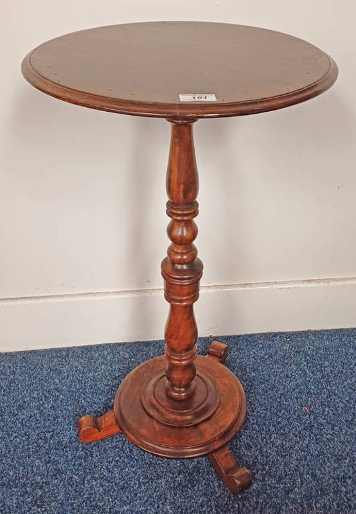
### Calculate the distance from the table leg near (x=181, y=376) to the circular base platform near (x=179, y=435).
About 0.10 m.

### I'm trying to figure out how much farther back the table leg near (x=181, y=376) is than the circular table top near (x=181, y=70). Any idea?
About 0.28 m.

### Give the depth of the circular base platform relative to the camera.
About 1.46 m.

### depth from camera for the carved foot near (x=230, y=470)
About 1.41 m.

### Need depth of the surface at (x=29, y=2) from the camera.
About 1.44 m.

